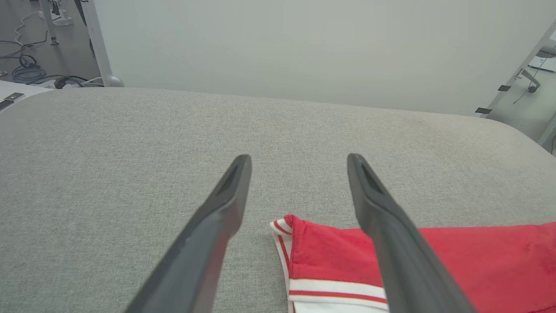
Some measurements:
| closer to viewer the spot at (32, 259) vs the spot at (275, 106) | The spot at (32, 259) |
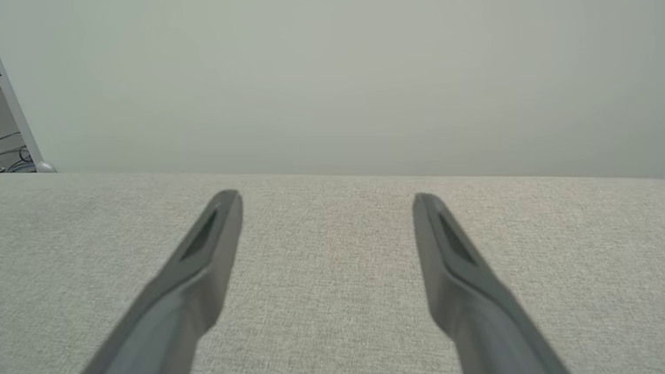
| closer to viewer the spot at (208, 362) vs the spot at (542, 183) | The spot at (208, 362) |
